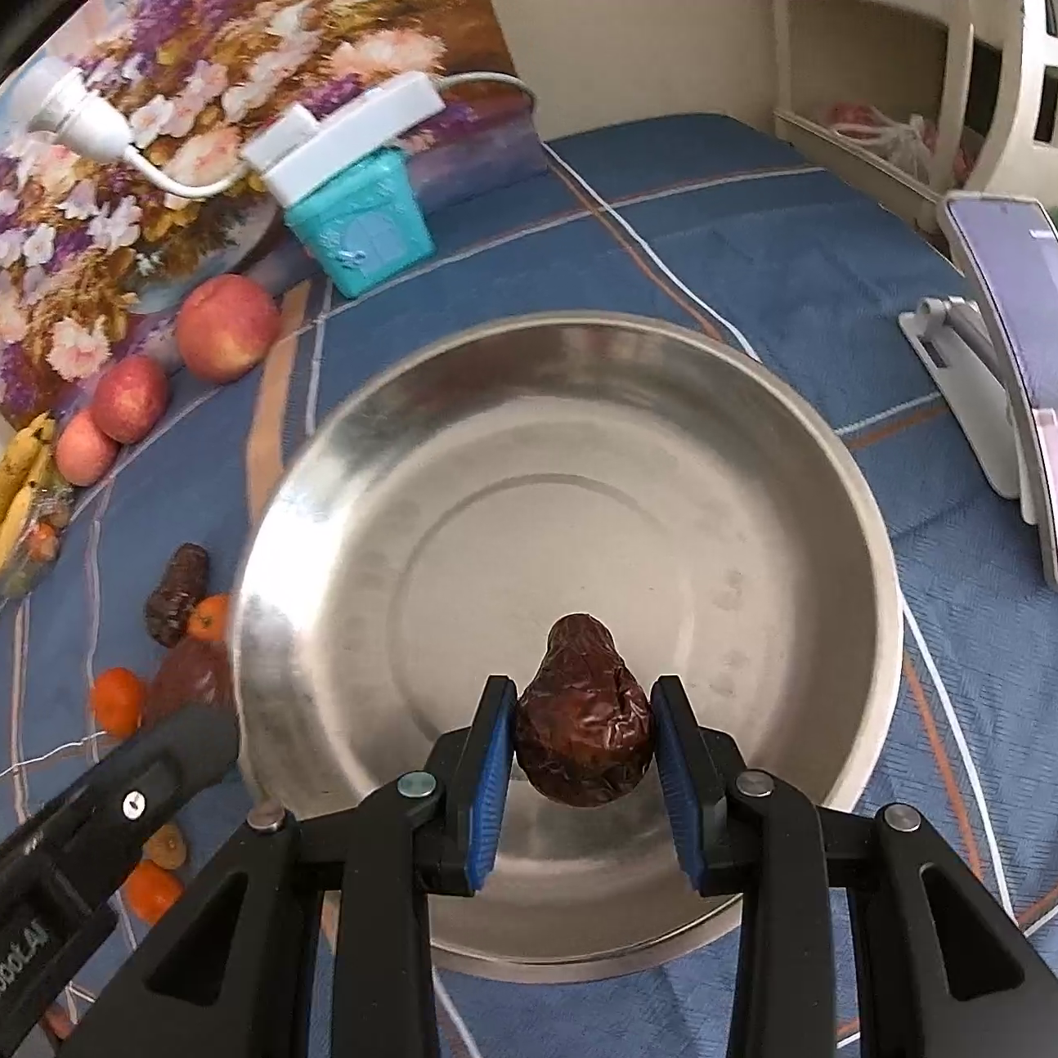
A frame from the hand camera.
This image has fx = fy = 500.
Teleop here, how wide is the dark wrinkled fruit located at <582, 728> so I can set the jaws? approximately 3.0 centimetres
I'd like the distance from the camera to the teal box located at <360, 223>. approximately 23.3 centimetres
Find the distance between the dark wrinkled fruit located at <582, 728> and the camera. approximately 9.8 centimetres
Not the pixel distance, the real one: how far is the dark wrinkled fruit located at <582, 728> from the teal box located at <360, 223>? approximately 30.6 centimetres
